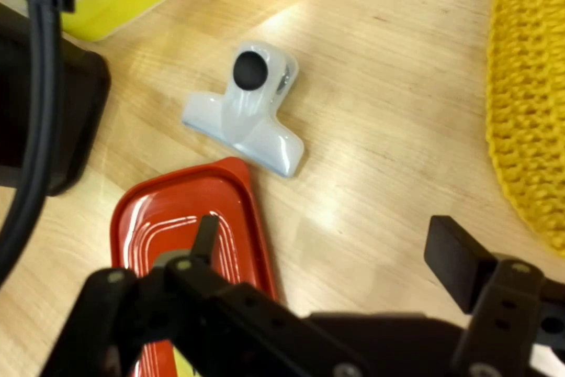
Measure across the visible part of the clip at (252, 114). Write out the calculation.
Physical size ≈ 6.6 cm
Edge pixels: (234, 148), (286, 53)
Size in pixels = √((286 − 234)² + (148 − 53)²) = 108 px
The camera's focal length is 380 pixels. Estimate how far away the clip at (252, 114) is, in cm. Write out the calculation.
Distance = focal length × physical size ÷ size in pixels = 380 × 6.6 ÷ 108 = 23.2 cm
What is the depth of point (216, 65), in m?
0.279
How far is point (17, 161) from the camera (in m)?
0.267
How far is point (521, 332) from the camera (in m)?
0.083
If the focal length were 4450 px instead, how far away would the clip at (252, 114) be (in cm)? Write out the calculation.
Distance = focal length × physical size ÷ size in pixels = 4450 × 6.6 ÷ 108 = 271.9 cm
